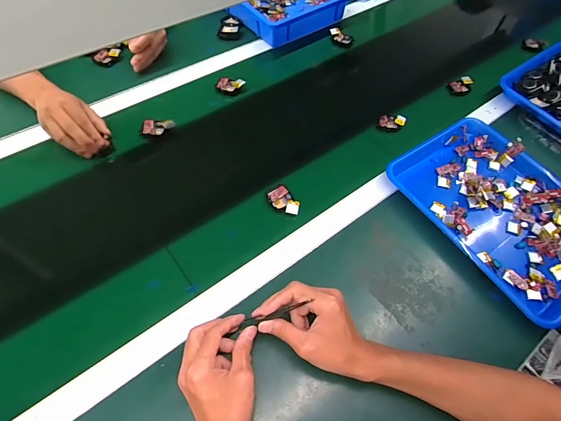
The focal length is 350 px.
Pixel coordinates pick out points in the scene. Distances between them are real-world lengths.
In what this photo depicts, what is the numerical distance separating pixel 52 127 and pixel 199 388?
1.582 ft

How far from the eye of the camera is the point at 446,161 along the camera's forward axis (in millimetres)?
618

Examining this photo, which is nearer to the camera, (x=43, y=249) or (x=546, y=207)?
(x=546, y=207)

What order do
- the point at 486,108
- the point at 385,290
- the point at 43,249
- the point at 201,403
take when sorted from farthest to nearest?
the point at 43,249, the point at 486,108, the point at 385,290, the point at 201,403

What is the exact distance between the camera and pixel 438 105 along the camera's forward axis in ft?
2.445

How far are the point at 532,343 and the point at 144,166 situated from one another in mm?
830

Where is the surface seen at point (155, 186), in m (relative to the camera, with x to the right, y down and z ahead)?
(-0.303, -0.058, 0.884)

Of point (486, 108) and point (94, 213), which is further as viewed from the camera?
point (94, 213)

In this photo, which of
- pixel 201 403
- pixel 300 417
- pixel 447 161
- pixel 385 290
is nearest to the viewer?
pixel 201 403

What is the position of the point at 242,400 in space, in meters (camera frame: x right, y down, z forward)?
(-0.039, 0.201, 0.379)

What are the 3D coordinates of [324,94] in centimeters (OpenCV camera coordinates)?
(15.2, -39.3, 119.2)

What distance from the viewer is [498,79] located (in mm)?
710

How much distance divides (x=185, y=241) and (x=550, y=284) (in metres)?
0.548

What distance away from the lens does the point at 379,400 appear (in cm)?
41.7

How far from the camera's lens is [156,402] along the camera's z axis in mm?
425

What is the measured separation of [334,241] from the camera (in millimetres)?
533

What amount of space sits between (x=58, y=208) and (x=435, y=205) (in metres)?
0.787

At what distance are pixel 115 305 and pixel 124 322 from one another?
0.026 m

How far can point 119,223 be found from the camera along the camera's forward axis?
0.880 metres

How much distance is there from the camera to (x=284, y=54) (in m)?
0.782

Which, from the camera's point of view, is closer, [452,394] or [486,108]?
[452,394]

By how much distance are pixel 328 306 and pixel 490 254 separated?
0.306 meters

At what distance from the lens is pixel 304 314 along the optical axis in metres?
0.438
